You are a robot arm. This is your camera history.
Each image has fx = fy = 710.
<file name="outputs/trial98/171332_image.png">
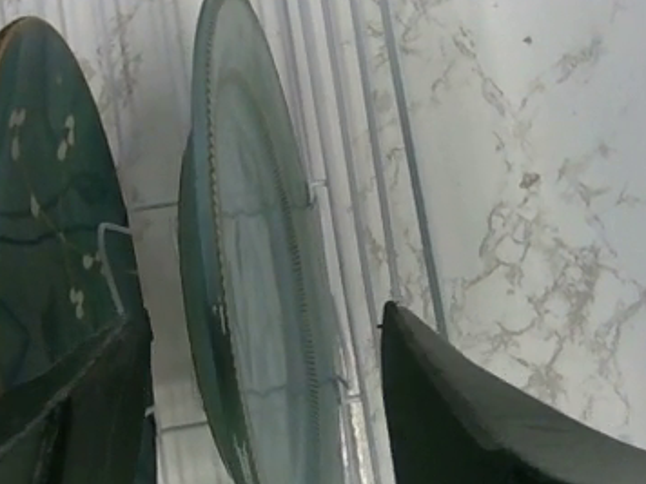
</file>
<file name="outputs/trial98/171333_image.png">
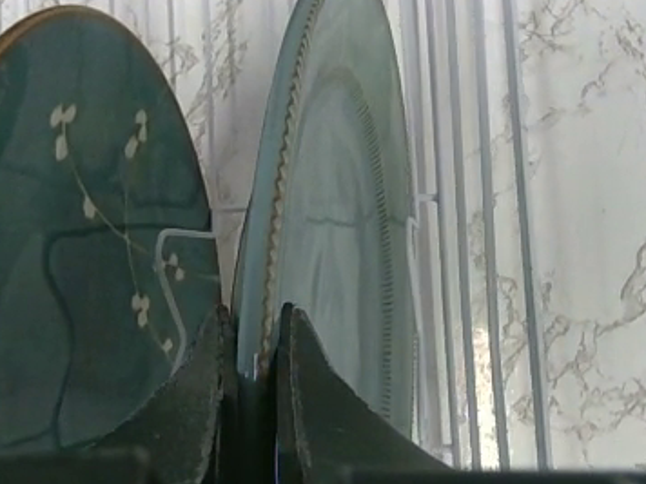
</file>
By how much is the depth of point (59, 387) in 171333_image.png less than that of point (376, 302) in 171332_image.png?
17.1 centimeters
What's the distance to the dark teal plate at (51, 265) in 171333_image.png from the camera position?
21.2 centimeters
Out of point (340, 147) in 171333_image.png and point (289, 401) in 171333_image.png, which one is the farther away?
point (340, 147) in 171333_image.png
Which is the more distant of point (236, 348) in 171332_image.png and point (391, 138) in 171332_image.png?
point (391, 138) in 171332_image.png
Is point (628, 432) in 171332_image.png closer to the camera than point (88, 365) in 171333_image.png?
nope
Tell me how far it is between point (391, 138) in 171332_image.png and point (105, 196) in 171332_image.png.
16.3 centimeters
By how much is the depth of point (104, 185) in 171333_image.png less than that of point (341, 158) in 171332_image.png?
14.5 centimeters
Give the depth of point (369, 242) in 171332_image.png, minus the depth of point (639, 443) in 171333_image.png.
5.6 centimeters
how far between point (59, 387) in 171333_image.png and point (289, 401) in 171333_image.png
14.6 centimeters
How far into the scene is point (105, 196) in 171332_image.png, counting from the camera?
31.2 centimeters
